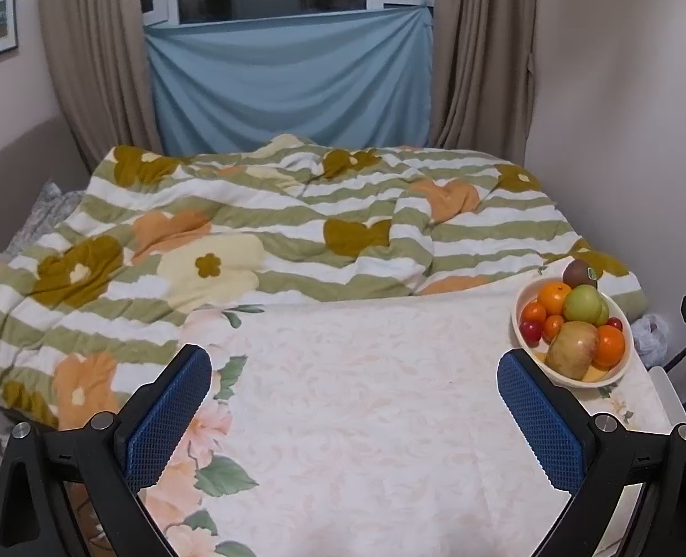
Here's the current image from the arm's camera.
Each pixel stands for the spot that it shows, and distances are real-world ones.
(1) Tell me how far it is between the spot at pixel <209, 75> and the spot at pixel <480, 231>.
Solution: Roughly 130.9 centimetres
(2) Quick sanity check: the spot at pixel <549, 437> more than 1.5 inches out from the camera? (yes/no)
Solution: Yes
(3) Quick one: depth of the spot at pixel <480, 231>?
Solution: Roughly 90.5 centimetres
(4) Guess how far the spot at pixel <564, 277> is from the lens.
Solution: Roughly 42.2 centimetres
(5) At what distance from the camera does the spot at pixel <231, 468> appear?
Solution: Roughly 30.8 centimetres
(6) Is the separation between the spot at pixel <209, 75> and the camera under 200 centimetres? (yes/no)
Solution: Yes
